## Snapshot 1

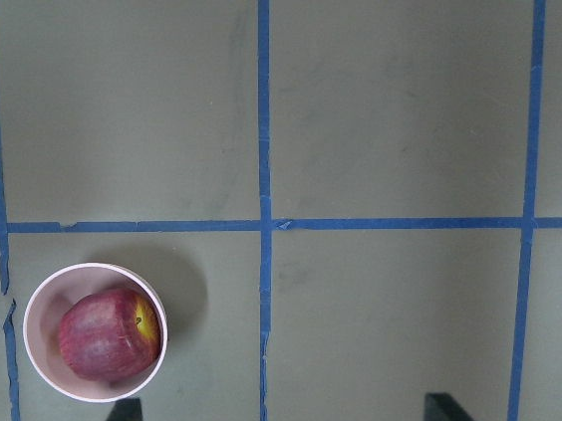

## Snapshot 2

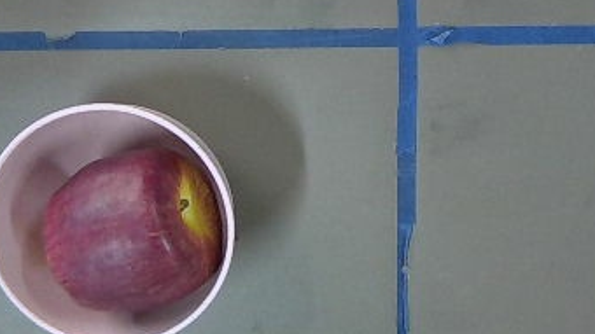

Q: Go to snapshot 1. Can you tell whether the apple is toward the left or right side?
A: left
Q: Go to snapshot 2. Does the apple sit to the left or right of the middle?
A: left
